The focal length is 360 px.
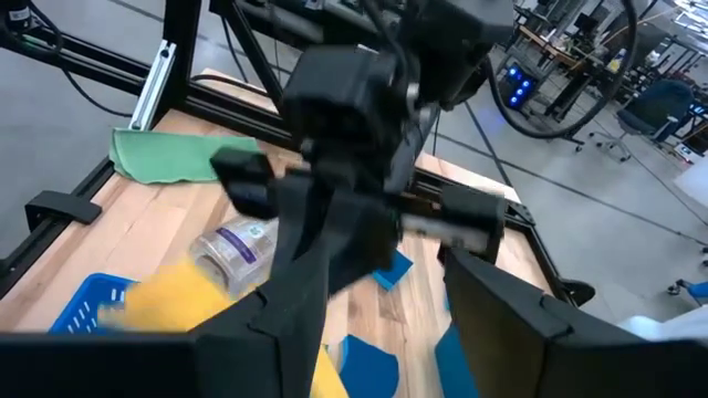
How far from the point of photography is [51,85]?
187.7cm

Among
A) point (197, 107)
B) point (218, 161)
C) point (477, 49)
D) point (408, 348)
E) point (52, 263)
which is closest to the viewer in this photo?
point (477, 49)

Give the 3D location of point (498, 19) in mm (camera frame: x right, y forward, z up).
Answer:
(81, 201, 102)

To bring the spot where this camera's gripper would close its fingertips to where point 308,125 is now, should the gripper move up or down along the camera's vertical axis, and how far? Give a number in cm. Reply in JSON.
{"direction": "up", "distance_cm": 6.2}

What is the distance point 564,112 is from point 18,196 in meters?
5.673

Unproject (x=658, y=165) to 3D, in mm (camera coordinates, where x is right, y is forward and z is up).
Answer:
(4611, 5394, 537)

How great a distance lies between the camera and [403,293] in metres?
0.508

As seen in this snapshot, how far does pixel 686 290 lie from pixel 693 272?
59.0cm

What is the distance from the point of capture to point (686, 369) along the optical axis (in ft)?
0.122

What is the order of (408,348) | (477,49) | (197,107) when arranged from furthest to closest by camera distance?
(197,107)
(408,348)
(477,49)

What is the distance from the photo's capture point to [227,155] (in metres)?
0.242

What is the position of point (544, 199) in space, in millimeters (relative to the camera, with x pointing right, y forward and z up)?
(1741, 3266, 12)

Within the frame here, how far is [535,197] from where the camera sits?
3203 millimetres

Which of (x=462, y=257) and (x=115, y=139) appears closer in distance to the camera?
(x=462, y=257)

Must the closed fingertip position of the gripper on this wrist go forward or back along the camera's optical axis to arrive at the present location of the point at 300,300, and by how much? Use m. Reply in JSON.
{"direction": "back", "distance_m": 0.037}

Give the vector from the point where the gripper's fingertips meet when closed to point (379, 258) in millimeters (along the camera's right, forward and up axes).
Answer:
(5, 109, -16)

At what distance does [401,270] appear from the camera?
52.6 centimetres

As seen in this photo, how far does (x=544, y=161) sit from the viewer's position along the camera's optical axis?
4.013 meters

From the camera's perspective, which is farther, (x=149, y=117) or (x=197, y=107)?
(x=197, y=107)

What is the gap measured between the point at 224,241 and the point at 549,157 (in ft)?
14.951

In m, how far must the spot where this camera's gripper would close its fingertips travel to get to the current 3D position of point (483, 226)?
0.094

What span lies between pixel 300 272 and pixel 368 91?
118 millimetres

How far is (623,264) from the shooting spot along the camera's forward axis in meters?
2.940

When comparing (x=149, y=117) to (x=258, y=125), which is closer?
(x=149, y=117)

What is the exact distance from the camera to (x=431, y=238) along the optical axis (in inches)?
8.33

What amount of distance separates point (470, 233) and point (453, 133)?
354.0 centimetres

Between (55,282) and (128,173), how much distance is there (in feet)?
0.553
